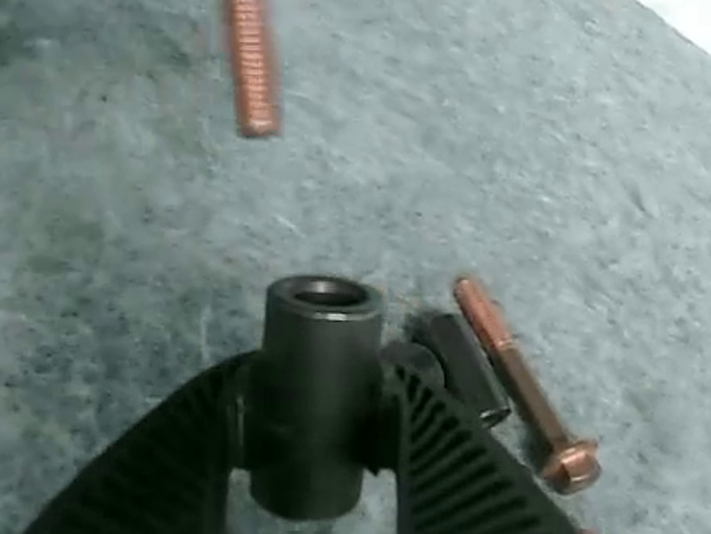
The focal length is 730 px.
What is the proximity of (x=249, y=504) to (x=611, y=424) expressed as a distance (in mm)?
121

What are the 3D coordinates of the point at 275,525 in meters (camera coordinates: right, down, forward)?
(-0.020, 0.065, 0.188)

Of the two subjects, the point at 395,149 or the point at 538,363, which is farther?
the point at 395,149

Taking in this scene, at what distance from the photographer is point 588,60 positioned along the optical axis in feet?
1.230

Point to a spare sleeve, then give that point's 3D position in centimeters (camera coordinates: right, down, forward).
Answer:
(459, 358), at (3.1, 2.7, 22.0)

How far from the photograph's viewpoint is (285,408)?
0.116 metres

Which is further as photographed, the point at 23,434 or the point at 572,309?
the point at 572,309

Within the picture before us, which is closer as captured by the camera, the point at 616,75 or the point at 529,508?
the point at 529,508

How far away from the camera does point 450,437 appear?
10.6 cm

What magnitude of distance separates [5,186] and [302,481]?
0.500 ft

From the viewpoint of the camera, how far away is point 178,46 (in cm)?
28.1

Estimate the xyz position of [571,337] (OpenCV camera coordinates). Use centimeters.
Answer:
(7.5, 2.4, 25.6)

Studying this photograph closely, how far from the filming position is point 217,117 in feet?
0.871

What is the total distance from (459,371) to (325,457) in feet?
0.348

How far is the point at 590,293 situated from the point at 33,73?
21.4 cm

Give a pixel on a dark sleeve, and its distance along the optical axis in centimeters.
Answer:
[314,405], 11.6 centimeters

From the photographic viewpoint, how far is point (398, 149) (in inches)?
11.28

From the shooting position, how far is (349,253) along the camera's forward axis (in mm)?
248

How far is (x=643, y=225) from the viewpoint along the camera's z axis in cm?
30.7
